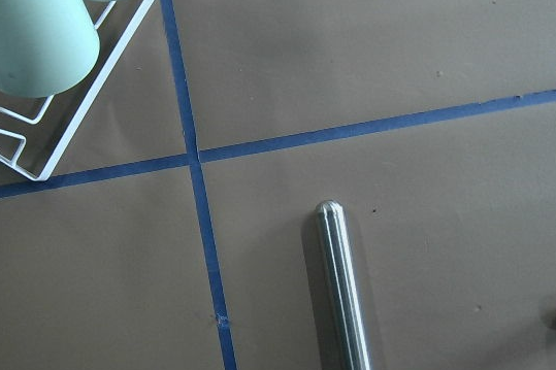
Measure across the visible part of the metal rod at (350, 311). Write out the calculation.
True span ≈ 2.0 cm
Endpoints: (335, 315), (360, 310)
Apparent span = √((360 − 335)² + (315 − 310)²) = 25 px
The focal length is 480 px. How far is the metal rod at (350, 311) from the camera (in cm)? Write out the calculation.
Distance = focal length × true span / apparent span = 480 × 2.0 / 25 = 38.4 cm
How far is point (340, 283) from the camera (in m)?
0.37
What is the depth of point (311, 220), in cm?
38.5
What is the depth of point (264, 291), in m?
0.39
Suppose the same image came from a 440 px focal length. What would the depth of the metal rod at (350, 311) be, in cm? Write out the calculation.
Distance = focal length × true span / apparent span = 440 × 2.0 / 25 = 35.2 cm
